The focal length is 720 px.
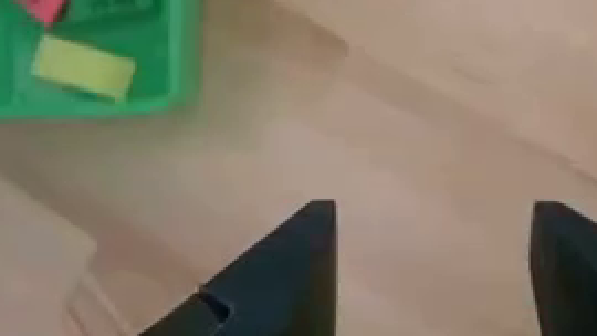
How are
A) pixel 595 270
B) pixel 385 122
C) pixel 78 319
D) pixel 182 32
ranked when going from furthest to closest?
1. pixel 78 319
2. pixel 385 122
3. pixel 182 32
4. pixel 595 270

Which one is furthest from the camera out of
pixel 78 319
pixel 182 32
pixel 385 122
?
pixel 78 319

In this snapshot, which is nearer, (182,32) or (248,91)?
(182,32)

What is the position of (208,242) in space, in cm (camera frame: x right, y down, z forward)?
(-4.0, 3.4, 34.3)

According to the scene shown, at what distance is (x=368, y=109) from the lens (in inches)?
12.98

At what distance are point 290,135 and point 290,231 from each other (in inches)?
9.60

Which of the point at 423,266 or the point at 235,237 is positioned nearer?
the point at 423,266

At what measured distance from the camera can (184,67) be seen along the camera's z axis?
0.302m

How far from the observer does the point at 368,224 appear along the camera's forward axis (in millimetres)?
326

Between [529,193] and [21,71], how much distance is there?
0.254 m

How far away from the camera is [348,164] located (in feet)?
1.082

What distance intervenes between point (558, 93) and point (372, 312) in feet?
0.420

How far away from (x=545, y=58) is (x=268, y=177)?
0.138 metres

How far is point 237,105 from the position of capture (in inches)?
13.57

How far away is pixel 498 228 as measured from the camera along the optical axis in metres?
0.312

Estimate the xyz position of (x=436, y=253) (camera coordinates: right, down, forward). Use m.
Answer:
(0.062, 0.038, 0.318)

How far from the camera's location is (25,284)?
0.363m

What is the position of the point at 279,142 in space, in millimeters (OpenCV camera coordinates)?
(-8, -12, 338)

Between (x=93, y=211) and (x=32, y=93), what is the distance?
67mm

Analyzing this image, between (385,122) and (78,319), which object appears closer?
(385,122)

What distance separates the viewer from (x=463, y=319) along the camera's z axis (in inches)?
12.32

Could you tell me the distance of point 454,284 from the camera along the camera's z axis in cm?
31.5

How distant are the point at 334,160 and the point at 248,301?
259mm
